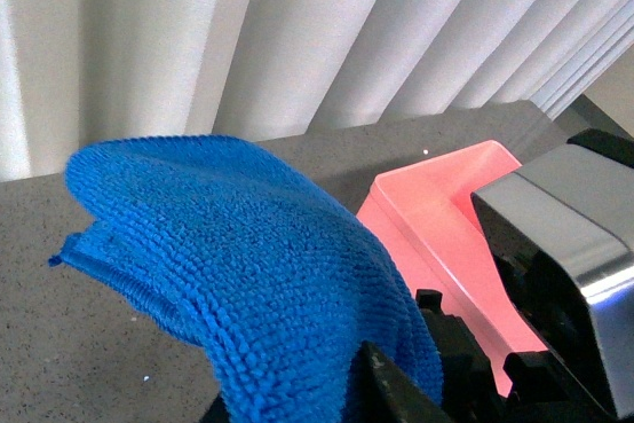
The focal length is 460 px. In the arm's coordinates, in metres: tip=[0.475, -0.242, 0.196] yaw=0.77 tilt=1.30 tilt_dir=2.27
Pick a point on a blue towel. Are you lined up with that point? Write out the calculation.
Blue towel: pixel (218, 241)
Spot straight below the gripper: (307, 358)
Gap right in the image ≈ -0.025 m
Gap up in the image ≈ 0.012 m
Image right, in the arm's axes = (cos(yaw), sin(yaw)) = (cos(0.77), sin(0.77)) = (0.718, 0.696)
Image up, in the arm's axes = (-sin(yaw), cos(yaw)) = (-0.696, 0.718)
Move = gap right · image right + gap up · image up = -0.025 · (0.718, 0.696) + 0.012 · (-0.696, 0.718) = (-0.026, -0.009) m
Goal = tip + move = (0.475, -0.242) + (-0.026, -0.009) = (0.449, -0.251) m
Length of the move = √((-0.026)² + (-0.009)²) = 0.028 m
Lined up (within 0.02 m)? 0.028 ≥ 0.02, so no
